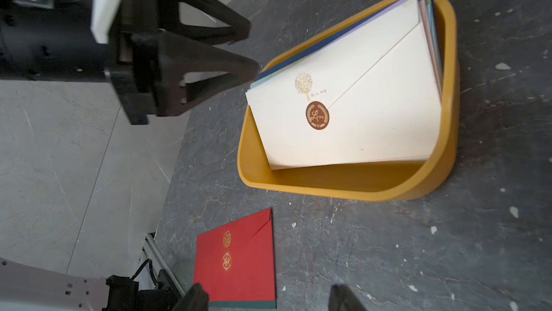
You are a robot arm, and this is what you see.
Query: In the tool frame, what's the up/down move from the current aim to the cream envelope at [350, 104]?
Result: Move 2.7 centimetres up.
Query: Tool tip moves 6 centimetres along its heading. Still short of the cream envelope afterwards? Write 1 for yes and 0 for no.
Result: 1
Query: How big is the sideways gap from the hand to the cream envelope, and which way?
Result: I'd say 7.1 centimetres right.
